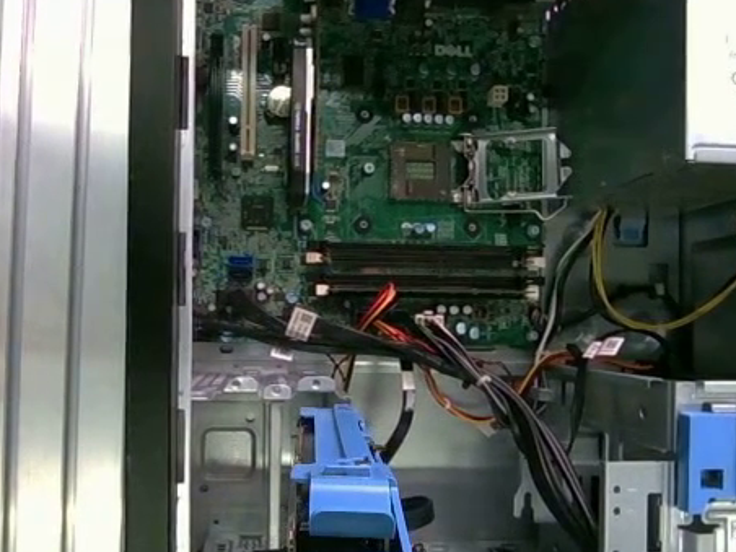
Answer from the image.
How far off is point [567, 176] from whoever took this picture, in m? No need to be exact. 0.44 m.
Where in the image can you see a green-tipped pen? I can't spot any green-tipped pen.
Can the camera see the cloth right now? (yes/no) No.
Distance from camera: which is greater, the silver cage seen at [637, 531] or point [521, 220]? Point [521, 220].
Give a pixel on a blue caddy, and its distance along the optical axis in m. [349, 551], 0.13 m
